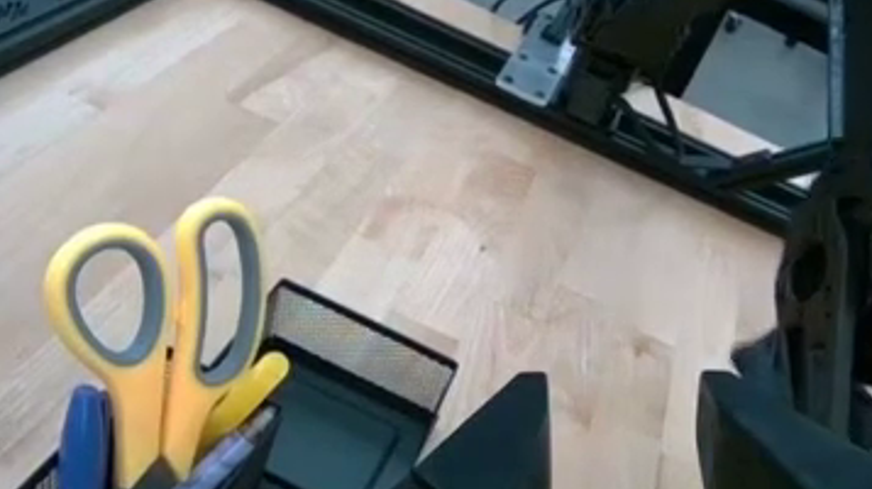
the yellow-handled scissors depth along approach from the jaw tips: 14 cm.
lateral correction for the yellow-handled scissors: 14 cm left.
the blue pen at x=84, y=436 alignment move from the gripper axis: 15 cm left / 8 cm down.
